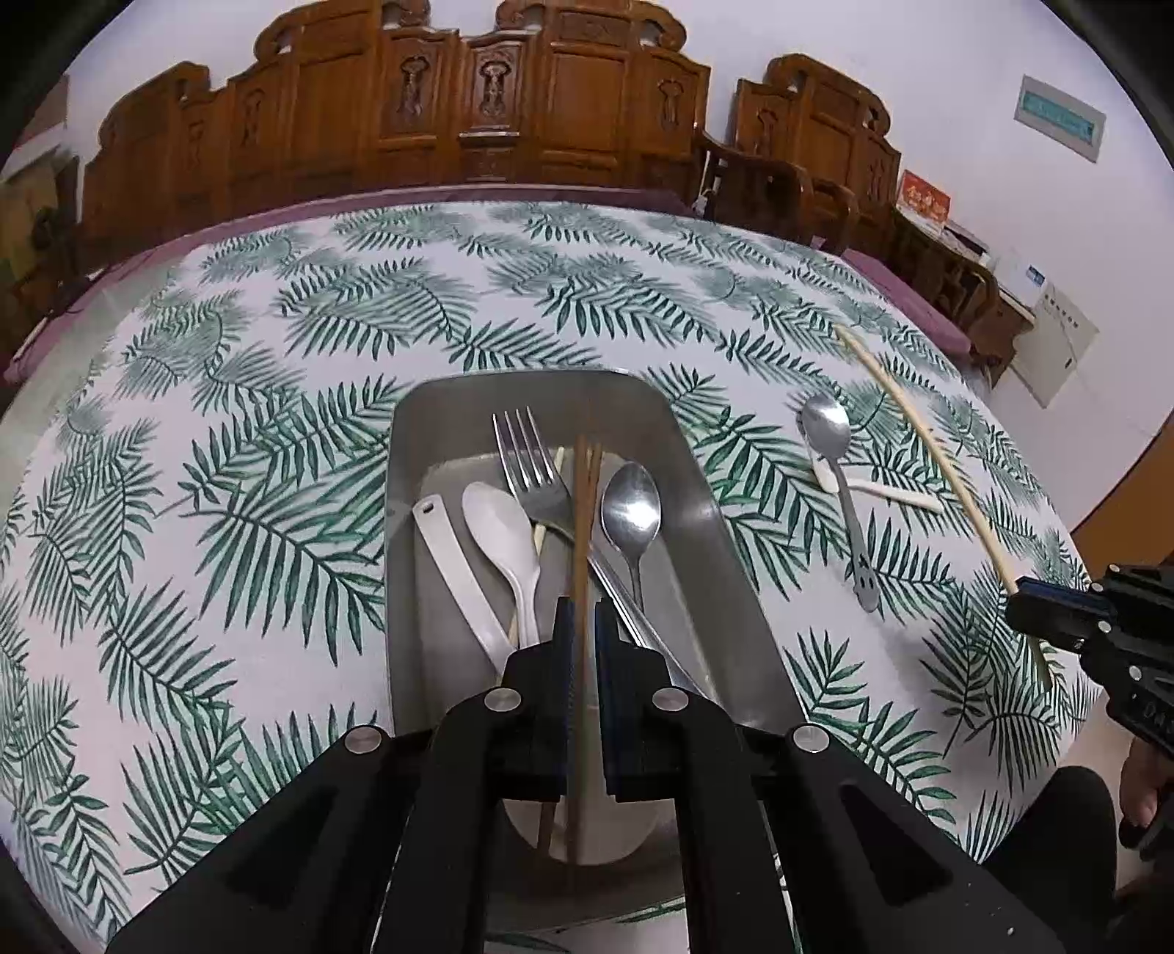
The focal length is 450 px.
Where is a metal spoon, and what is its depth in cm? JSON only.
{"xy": [629, 507], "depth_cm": 20.3}
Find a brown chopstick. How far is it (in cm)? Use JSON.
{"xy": [584, 514], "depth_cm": 20.4}
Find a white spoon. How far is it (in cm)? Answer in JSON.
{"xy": [500, 529], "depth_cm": 18.3}
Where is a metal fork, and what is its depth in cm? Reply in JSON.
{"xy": [525, 463], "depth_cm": 21.7}
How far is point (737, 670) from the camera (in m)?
0.162
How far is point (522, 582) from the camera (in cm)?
17.0
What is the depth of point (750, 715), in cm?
15.3
